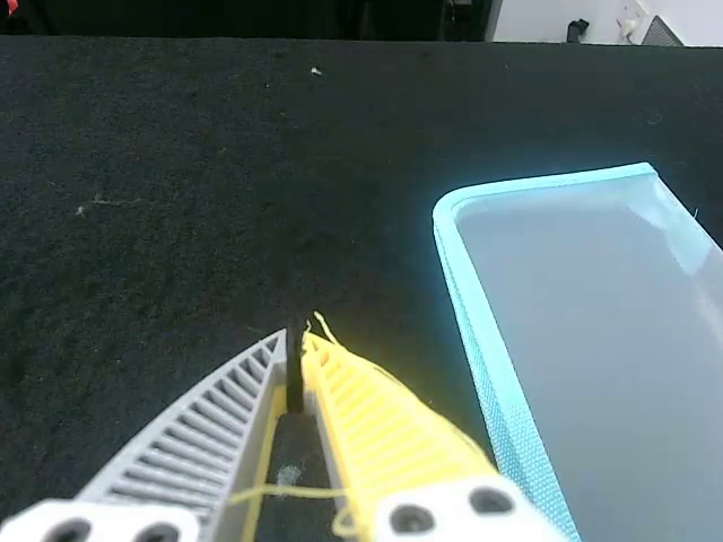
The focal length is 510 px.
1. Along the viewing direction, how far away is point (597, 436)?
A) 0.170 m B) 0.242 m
B
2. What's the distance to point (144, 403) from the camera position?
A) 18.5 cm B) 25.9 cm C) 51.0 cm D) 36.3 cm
B
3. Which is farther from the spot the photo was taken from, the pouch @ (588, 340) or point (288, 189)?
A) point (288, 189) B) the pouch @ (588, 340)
A
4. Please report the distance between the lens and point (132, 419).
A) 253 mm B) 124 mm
A
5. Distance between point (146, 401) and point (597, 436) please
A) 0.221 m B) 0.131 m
A
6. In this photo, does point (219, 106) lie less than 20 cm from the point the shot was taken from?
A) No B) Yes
A
